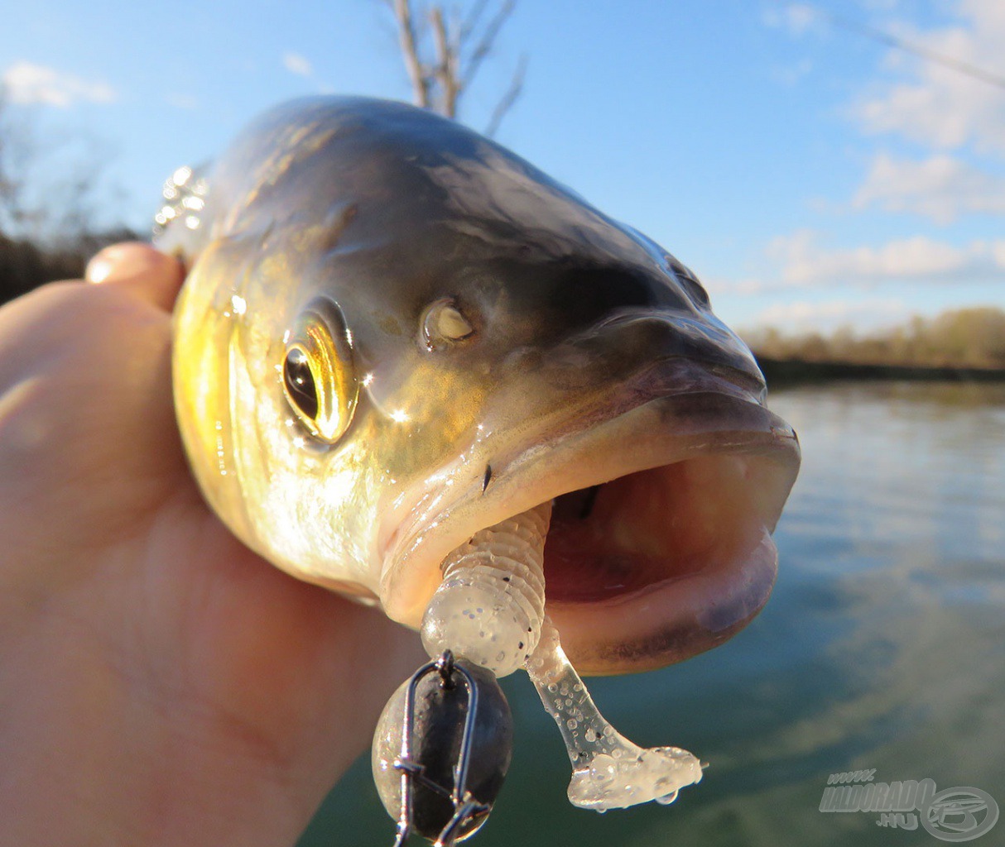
need width of the lead weight
Reply in plain English. It's about 0.011 meters across.
Judging by the image, how wide do you think the fish is? Reply in plain English. 0.046 meters
